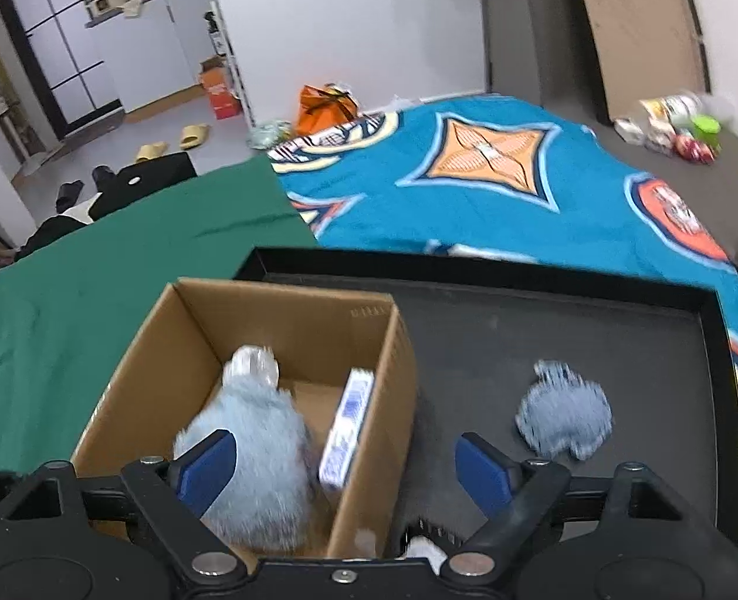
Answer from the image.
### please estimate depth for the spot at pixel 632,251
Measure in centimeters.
36.0 cm

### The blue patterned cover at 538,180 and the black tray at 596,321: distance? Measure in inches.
8.4 in

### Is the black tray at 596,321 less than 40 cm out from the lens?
yep

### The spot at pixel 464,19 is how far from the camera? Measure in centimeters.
136.7 cm

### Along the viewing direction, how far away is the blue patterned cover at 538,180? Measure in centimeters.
45.9 cm

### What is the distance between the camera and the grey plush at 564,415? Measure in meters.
0.249 m

